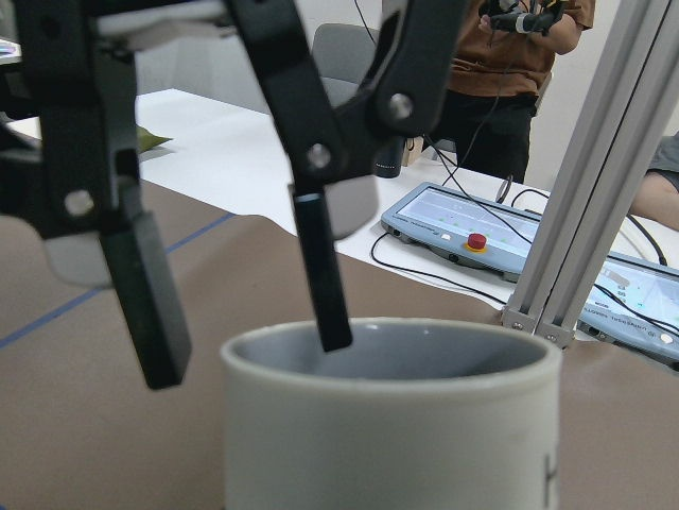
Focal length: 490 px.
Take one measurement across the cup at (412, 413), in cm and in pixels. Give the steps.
True size ≈ 7.0 cm
Opposite edges: (226, 413), (557, 413)
Apparent size = 557 - 226 = 331 px
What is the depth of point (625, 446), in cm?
39.3
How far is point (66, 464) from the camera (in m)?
0.331
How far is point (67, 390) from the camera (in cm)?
38.3
